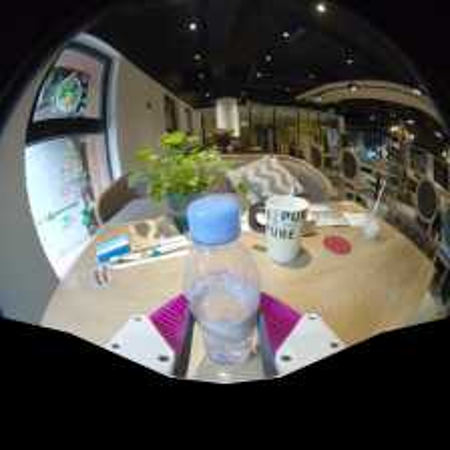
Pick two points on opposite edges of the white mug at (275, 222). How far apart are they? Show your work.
Real size ≈ 13.6 cm
Opposite edges: (269, 254), (282, 196)
Size in pixels = sqrt((282 - 269)^2 + (254 - 196)^2) = 59 px
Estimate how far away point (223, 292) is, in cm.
9.3
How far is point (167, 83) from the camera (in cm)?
268.4
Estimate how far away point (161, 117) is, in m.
2.779
